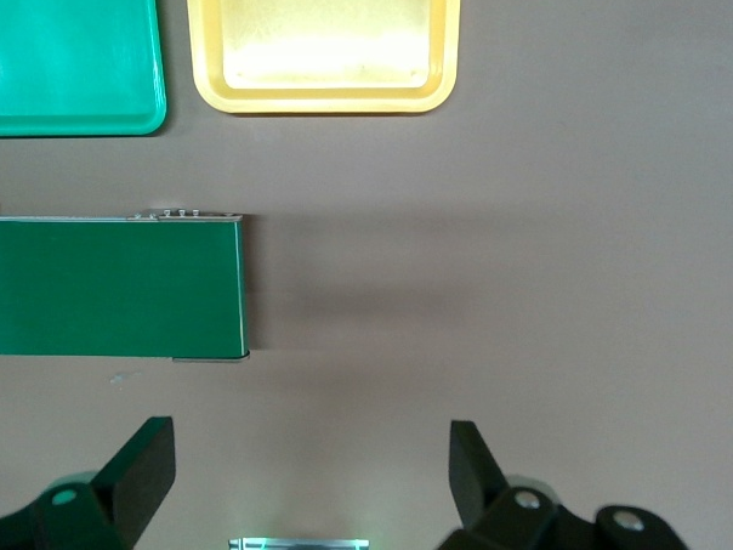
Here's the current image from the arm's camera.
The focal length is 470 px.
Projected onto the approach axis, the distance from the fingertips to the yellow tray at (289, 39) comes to 35.4 cm.
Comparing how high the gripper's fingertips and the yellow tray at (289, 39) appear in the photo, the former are lower.
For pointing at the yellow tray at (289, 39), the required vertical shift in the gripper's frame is up.
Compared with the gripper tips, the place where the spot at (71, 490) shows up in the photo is lower.
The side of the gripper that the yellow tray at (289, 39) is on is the left.
